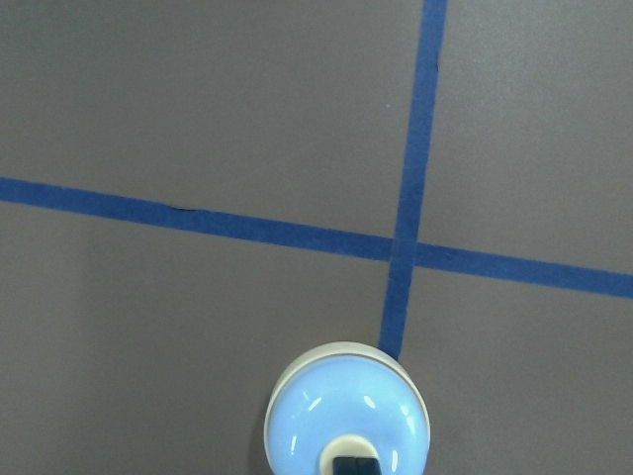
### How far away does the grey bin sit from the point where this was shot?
not in this picture

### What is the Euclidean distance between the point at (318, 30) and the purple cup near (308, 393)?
can't see any purple cup

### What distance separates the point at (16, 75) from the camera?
19.3 cm

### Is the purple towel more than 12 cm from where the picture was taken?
not found

